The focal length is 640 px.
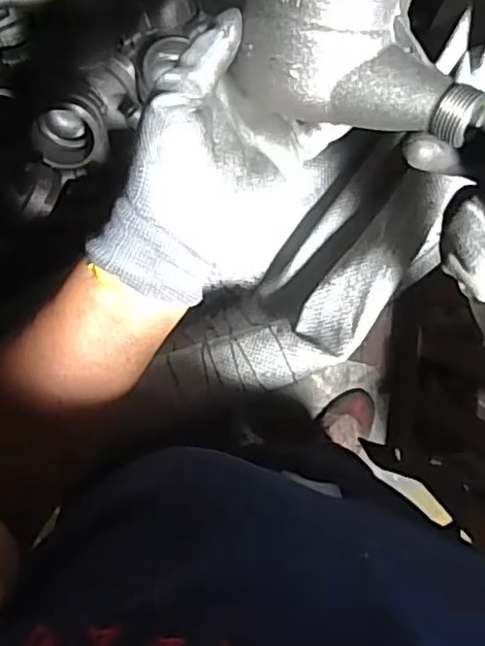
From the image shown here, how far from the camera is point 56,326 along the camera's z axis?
320mm

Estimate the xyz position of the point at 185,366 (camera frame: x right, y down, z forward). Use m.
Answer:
(-0.040, 0.027, 0.449)

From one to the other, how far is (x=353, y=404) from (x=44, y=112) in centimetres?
88.2

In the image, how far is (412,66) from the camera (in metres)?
0.269

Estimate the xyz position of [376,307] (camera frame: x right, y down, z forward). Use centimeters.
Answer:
(9.0, -1.4, 44.2)

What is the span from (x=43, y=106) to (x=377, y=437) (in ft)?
3.127

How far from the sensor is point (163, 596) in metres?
0.217

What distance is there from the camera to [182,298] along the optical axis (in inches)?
12.89

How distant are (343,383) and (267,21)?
3.822 ft

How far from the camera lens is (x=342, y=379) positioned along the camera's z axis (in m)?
1.387

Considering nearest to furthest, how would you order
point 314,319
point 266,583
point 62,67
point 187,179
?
point 266,583 < point 187,179 < point 314,319 < point 62,67

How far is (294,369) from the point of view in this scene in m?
0.445

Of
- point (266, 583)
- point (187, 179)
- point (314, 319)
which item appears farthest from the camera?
point (314, 319)

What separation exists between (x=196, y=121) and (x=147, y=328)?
108 mm

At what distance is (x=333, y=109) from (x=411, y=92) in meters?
0.036

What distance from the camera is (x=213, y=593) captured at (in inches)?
8.68

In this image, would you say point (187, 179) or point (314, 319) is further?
point (314, 319)

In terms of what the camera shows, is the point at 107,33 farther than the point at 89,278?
Yes

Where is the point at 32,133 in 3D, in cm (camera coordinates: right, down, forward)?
(-25.2, -22.7, 72.6)

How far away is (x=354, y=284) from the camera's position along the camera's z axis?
451 mm

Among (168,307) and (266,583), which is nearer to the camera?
(266,583)

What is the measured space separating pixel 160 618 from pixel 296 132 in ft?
0.796

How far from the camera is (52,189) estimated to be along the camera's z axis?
740 mm
